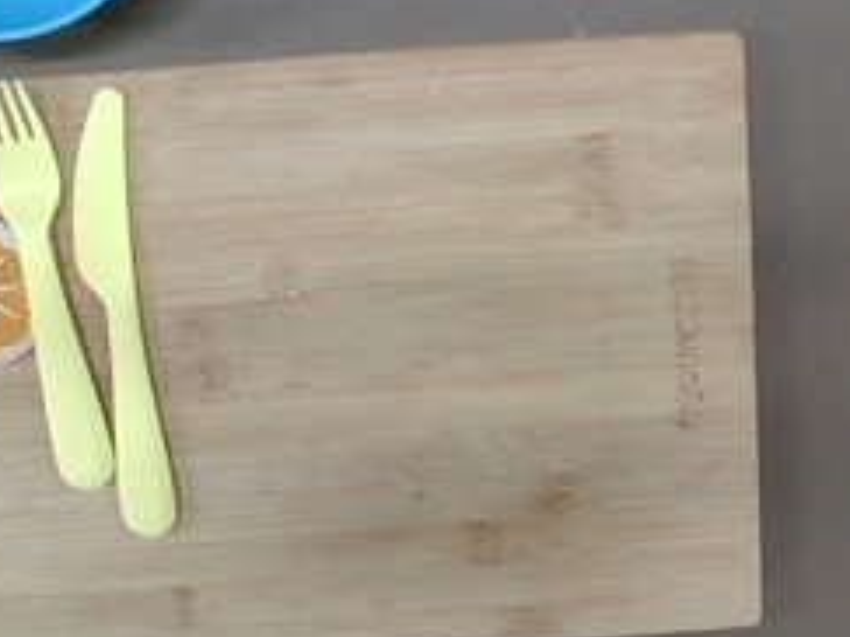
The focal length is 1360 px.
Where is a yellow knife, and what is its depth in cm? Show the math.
Position in the image: (99, 176)
Edge pixels: (89, 108), (146, 535)
Span in pixels = √((146 - 89)² + (535 - 108)²) = 431 px
True span ≈ 16.6 cm
Distance from the camera = focal length · true span / span in pixels = 1360 · 16.6 / 431 = 52.4 cm
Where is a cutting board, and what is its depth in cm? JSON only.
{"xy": [449, 295], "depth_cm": 51.5}
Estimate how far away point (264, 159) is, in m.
0.50
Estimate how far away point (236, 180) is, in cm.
50.5
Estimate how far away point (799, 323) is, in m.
0.53
